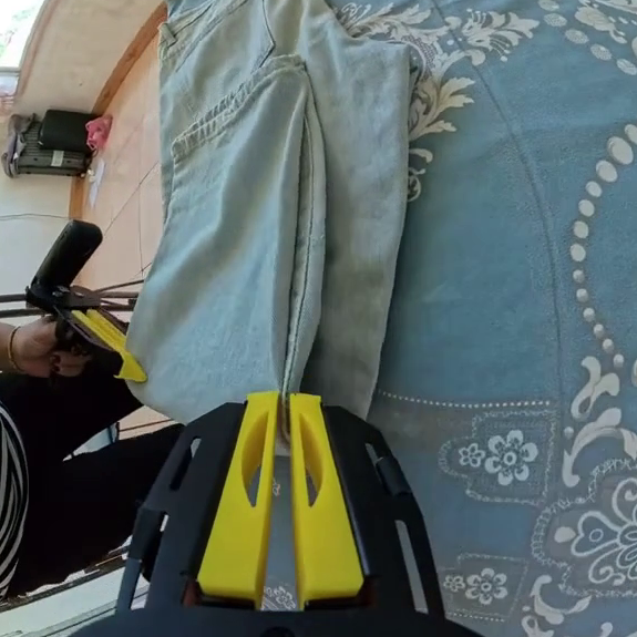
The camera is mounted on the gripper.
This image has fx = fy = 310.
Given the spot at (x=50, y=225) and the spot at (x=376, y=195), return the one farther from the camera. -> the spot at (x=50, y=225)
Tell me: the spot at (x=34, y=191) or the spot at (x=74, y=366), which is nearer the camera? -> the spot at (x=74, y=366)
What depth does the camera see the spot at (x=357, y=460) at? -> roughly 0.3 ft
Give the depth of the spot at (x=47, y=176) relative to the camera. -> roughly 6.2 ft
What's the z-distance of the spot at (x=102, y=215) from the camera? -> roughly 5.7 ft
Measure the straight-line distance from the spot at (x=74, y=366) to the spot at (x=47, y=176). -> roughly 9.3 ft
